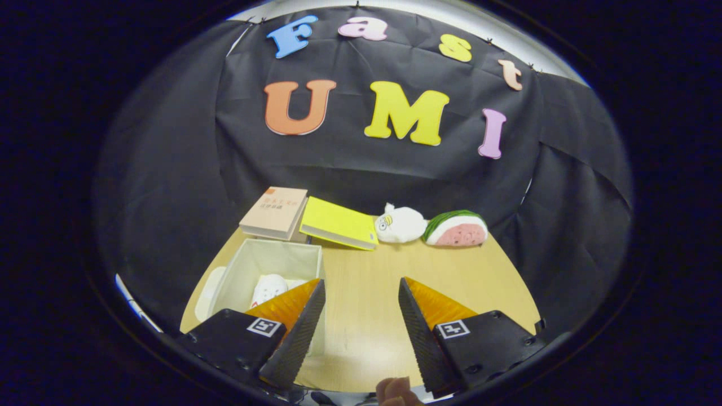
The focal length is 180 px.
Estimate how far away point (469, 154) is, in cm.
74.0
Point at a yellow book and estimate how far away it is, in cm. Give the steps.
Location: (334, 223)
Endpoints: (303, 213), (376, 236)
Span in pixels = √((376 - 303)² + (236 - 213)²) = 77 px
Physical span ≈ 25.7 cm
Distance = focal length · physical span / span in pixels = 180 · 25.7 / 77 = 60.1 cm
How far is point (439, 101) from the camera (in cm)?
61.0
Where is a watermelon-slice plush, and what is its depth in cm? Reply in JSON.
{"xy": [457, 229], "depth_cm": 60.4}
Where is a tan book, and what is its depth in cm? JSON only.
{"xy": [269, 221], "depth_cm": 46.7}
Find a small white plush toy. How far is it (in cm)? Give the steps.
Location: (399, 224)
Endpoints: (376, 220), (425, 230)
Span in pixels = √((425 - 376)² + (230 - 220)²) = 50 px
Physical span ≈ 18.1 cm
Distance = focal length · physical span / span in pixels = 180 · 18.1 / 50 = 65.2 cm
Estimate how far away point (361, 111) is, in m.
0.629
